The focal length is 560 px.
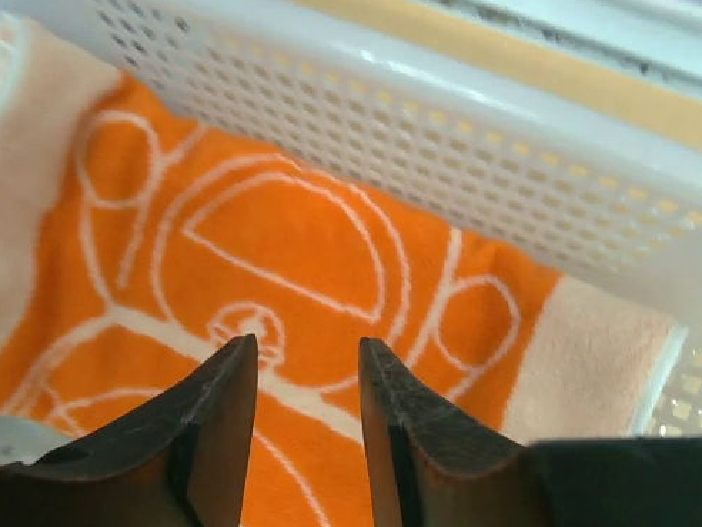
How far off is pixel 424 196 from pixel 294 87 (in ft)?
0.239

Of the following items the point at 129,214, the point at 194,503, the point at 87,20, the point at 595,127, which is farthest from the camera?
the point at 129,214

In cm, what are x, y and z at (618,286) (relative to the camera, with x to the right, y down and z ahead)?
(11.4, 1.0, 24.2)

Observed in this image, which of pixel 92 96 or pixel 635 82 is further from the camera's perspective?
pixel 635 82

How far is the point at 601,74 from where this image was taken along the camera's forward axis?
0.933ft

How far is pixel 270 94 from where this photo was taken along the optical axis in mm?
231

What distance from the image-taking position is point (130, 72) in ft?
0.835

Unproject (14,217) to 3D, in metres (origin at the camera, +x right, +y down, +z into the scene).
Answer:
(-0.148, -0.020, 0.239)

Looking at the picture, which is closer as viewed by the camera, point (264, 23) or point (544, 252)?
point (264, 23)

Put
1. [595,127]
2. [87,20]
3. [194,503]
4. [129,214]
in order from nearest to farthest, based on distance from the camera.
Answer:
[194,503] → [595,127] → [87,20] → [129,214]

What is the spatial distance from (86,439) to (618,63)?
12.05 inches

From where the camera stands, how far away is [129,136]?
26.0 centimetres

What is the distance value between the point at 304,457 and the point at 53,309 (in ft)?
0.457

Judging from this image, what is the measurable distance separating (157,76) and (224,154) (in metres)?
0.045

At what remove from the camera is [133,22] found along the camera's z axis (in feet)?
0.725

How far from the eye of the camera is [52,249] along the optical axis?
257mm

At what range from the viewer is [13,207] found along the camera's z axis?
0.236 m

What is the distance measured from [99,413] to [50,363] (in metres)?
0.034

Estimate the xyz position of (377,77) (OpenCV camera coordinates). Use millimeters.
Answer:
(9, -64, 196)

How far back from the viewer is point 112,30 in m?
0.229

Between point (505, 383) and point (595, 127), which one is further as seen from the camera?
point (505, 383)

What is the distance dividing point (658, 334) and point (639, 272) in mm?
26

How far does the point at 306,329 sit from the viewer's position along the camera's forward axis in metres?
0.257
